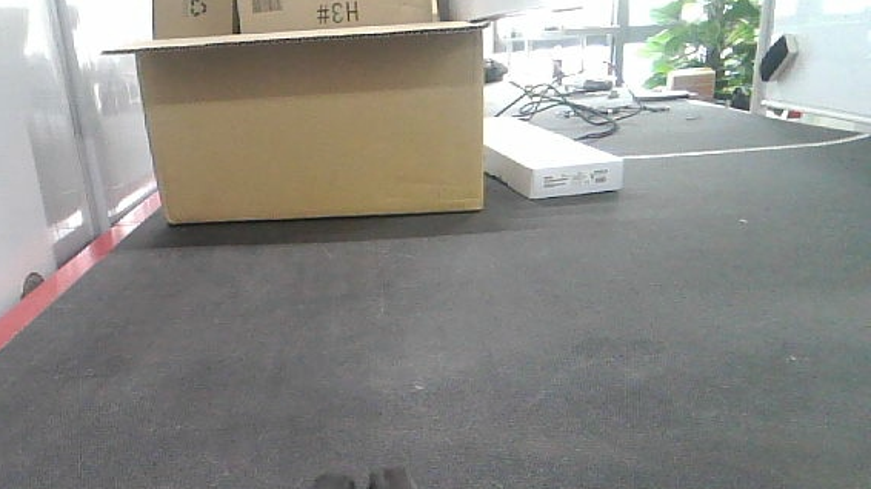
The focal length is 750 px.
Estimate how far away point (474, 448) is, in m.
0.482
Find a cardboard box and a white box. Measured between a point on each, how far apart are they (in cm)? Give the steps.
Cardboard box: pixel (356, 120), depth ≈ 103.5 cm
White box: pixel (543, 165), depth ≈ 110.5 cm
Offset in the image plane ≈ 27.8 cm
Depth offset = 110.5 - 103.5 = 7.0 cm
Distance = √(offset in the image plane² + depth offset²) = √(27.8² + 7.0²) = 28.7 cm
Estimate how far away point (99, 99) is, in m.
1.204
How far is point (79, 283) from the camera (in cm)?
87.2
